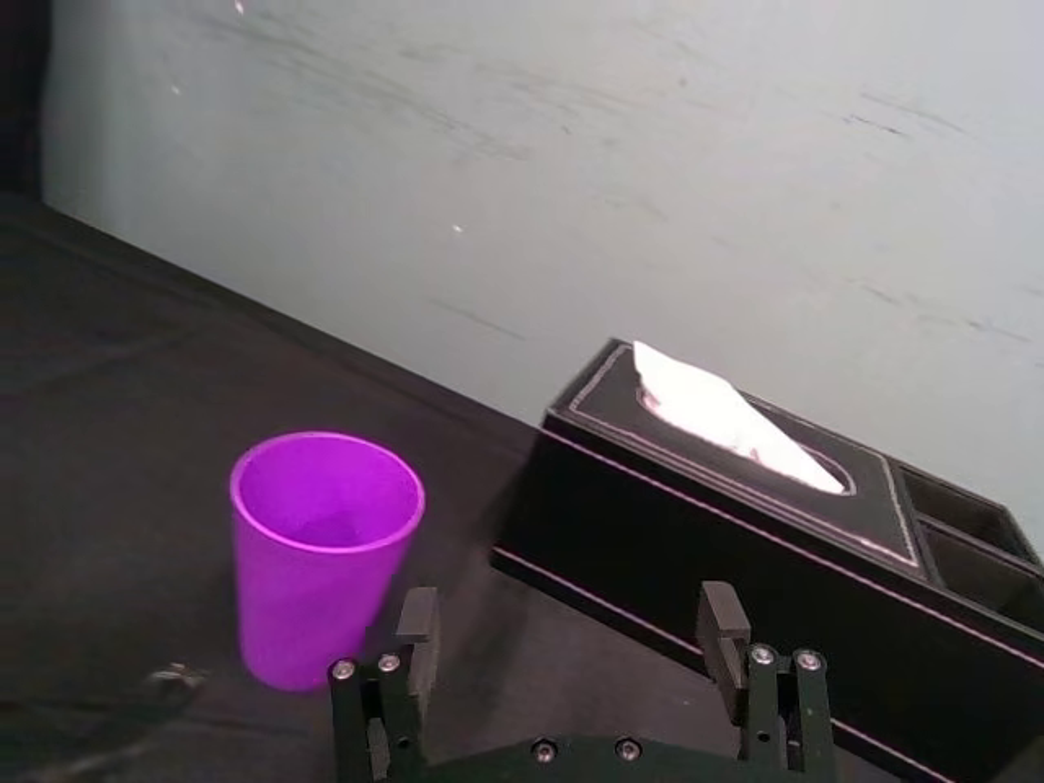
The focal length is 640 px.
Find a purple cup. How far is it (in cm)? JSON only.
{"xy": [328, 506], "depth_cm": 25.6}
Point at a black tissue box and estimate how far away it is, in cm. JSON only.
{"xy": [904, 575], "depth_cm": 25.4}
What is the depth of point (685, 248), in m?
0.629
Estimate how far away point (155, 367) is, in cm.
38.7
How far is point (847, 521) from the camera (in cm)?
27.9
